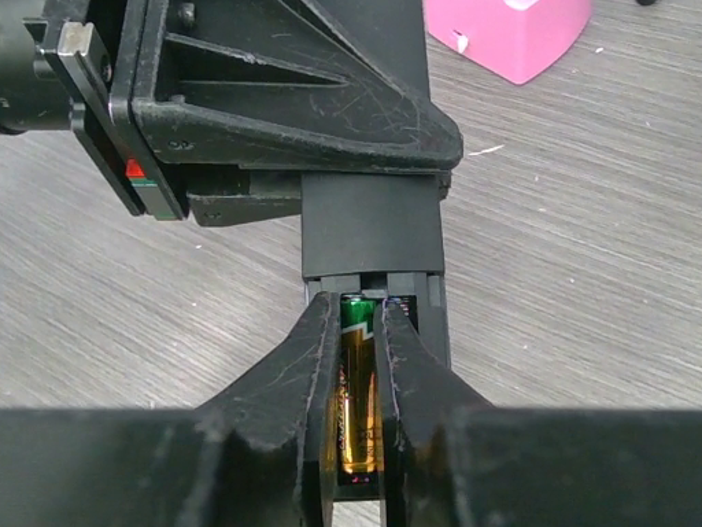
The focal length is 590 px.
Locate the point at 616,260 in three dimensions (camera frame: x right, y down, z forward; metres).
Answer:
(0.168, -0.002, 0.368)

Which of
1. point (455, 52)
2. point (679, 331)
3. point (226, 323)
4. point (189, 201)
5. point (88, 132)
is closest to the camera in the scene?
point (88, 132)

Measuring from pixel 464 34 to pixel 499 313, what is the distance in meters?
0.217

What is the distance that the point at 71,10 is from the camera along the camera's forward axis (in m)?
0.135

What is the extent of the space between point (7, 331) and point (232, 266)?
175 mm

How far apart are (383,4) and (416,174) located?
0.058m

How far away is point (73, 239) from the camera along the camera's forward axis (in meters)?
0.465

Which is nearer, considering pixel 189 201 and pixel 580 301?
pixel 189 201

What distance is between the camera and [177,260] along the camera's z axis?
17.19 inches

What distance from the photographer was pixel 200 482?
0.037 m

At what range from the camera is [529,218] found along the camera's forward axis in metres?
0.392

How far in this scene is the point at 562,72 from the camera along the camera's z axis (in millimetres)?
436

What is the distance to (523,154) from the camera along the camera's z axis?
41.4 centimetres

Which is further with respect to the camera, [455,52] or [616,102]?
[455,52]

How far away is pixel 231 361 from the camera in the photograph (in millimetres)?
395

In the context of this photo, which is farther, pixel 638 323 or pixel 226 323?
pixel 226 323

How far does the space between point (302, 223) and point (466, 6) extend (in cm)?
33.1

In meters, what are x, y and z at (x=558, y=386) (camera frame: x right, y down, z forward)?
(0.122, 0.072, 0.344)

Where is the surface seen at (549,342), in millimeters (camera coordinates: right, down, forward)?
(120, 48, 356)

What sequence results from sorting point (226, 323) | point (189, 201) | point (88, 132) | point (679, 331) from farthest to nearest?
point (226, 323) > point (679, 331) > point (189, 201) > point (88, 132)

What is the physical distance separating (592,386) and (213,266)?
264 mm

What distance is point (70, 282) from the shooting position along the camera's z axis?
0.449 metres

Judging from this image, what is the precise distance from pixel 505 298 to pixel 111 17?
0.943 ft
